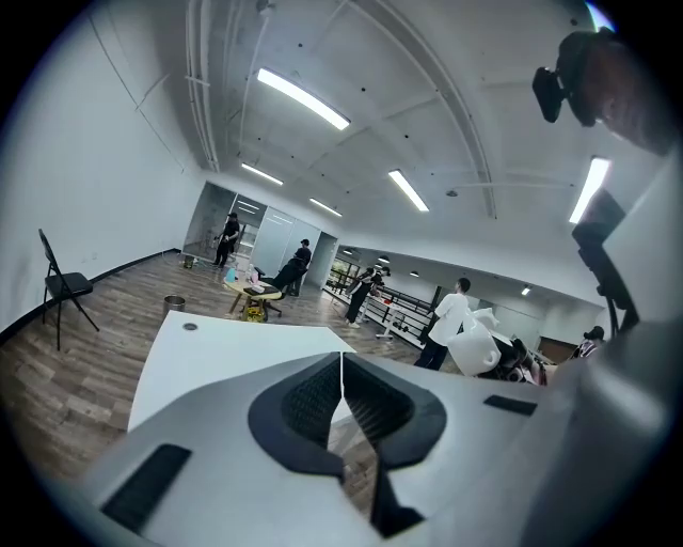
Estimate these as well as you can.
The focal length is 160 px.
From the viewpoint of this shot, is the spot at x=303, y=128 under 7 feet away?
Nope.
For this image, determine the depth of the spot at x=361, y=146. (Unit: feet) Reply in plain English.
The photo places the spot at x=361, y=146 at a depth of 9 feet.
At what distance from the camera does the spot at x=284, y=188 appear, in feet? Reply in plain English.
The scene depth at the spot at x=284, y=188 is 17 feet.
